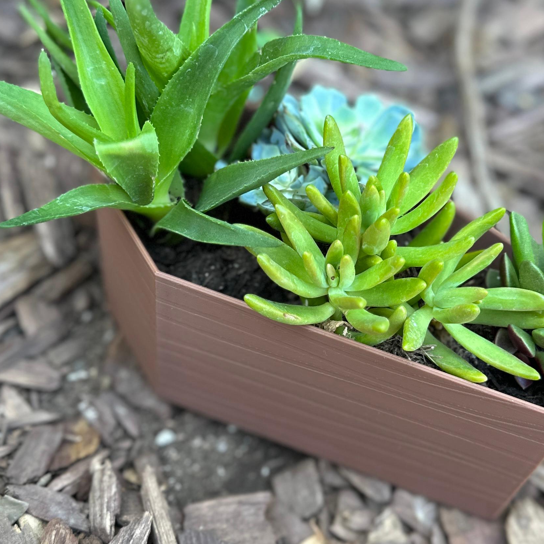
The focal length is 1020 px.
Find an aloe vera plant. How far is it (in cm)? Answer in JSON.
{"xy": [151, 91], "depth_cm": 42.2}
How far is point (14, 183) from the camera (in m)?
0.58
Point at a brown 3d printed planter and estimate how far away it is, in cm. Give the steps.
Pixel: (327, 388)
Edge pixels: (107, 295), (536, 466)
Size in the image = √((536 − 107)² + (466 − 295)²) = 462 px
Actual size ≈ 20.1 cm
Depth = focal length × actual size ÷ size in the image = 1020 × 20.1 ÷ 462 = 44.4 cm
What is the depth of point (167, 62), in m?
0.41
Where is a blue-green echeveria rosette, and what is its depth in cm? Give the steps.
Pixel: (308, 135)
Edge pixels: (240, 197), (411, 112)
Size in the image = √((411 − 240)² + (197 − 112)²) = 191 px
Actual size ≈ 8.6 cm
Depth = focal length × actual size ÷ size in the image = 1020 × 8.6 ÷ 191 = 45.9 cm
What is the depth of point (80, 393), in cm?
51.9
